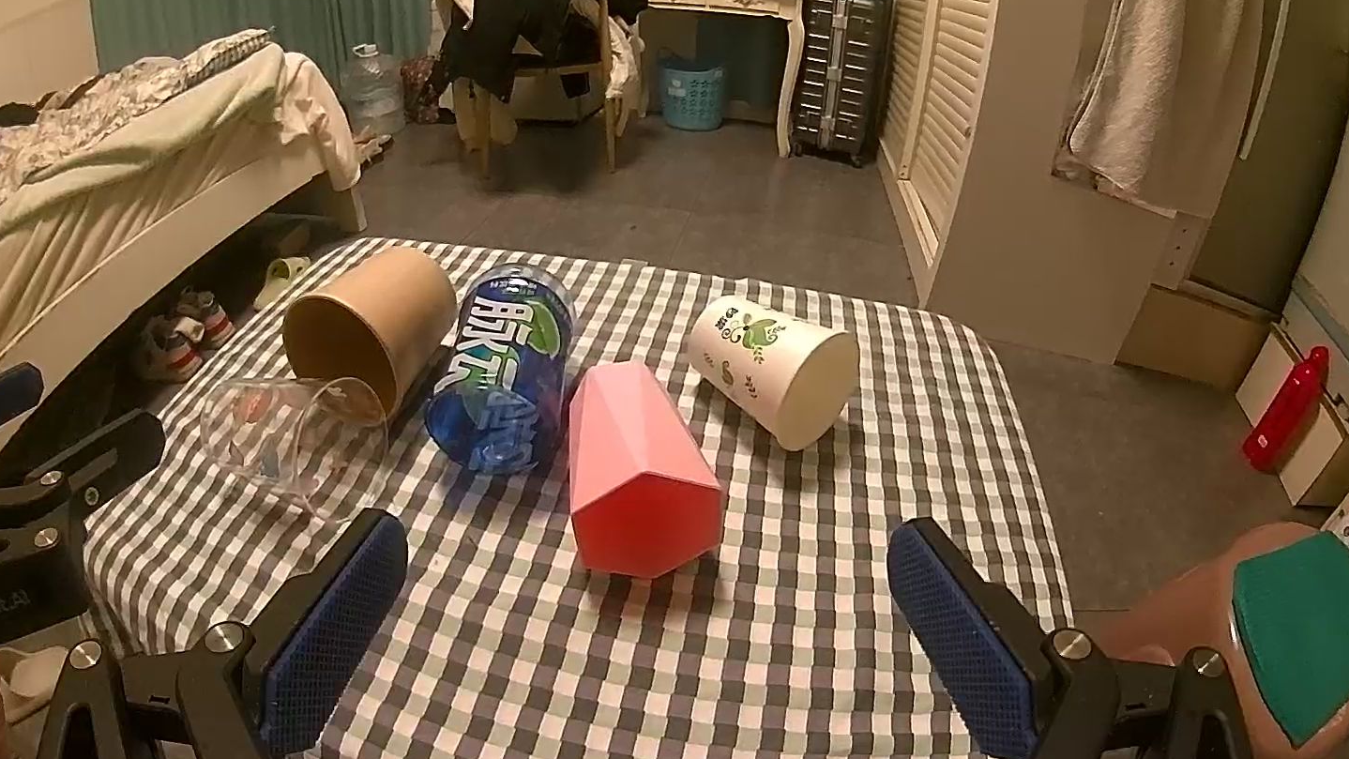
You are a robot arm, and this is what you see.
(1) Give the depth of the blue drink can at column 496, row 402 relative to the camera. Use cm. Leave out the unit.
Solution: 26.3
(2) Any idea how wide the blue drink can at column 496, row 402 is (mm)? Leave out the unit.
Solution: 59
